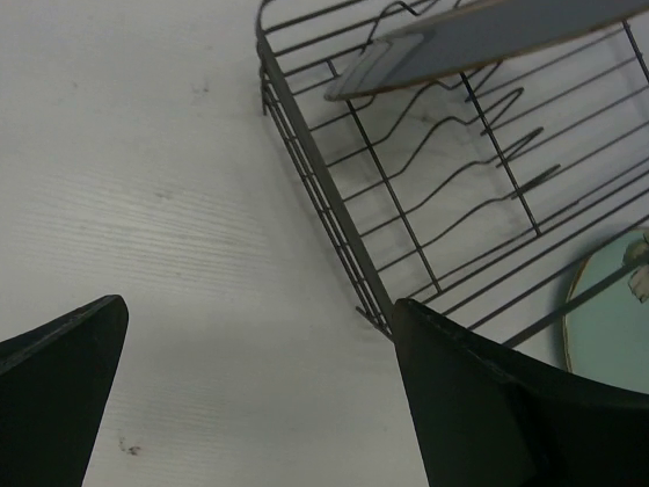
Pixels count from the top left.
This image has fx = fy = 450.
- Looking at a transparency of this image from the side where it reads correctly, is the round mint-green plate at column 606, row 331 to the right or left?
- Right.
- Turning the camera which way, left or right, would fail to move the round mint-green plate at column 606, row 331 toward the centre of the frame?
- Left.
